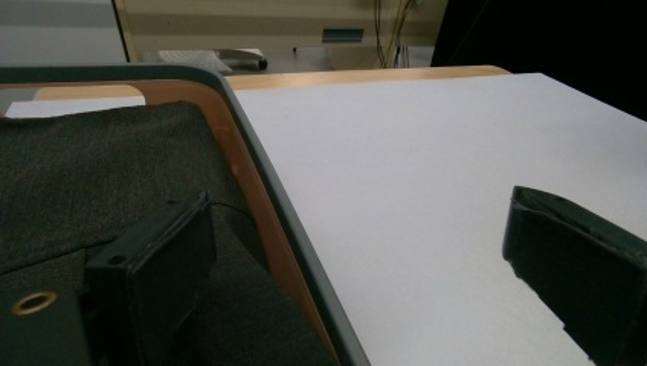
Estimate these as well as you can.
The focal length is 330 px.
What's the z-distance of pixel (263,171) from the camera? Somewhere near 15.2 cm.
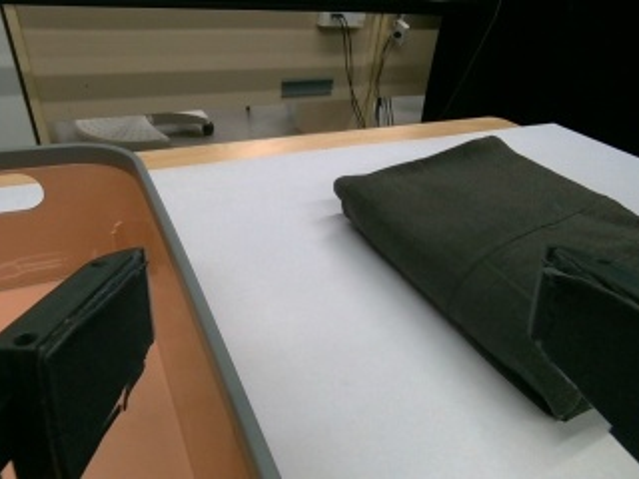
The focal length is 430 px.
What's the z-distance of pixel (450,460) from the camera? Somewhere near 20.1 cm.
